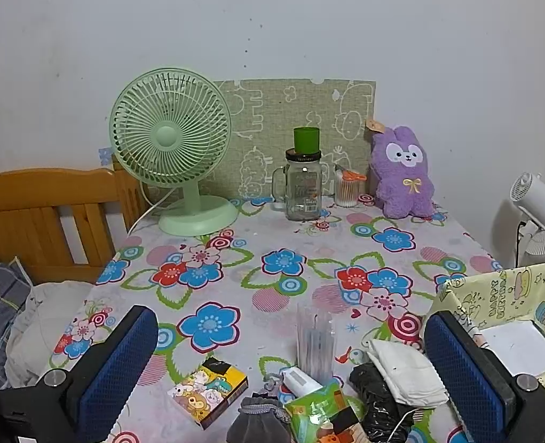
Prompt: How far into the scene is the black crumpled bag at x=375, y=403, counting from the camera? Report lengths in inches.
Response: 10.4 inches, roughly.

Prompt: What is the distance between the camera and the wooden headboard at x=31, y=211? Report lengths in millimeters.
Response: The depth is 774 millimeters.

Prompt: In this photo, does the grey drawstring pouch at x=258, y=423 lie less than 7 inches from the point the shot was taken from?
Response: no

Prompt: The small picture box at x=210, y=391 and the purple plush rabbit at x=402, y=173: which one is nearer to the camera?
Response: That would be the small picture box.

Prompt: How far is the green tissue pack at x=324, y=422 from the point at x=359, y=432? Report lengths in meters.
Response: Just about 0.032 meters.

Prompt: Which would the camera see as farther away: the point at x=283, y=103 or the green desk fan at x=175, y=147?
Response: The point at x=283, y=103, by depth.

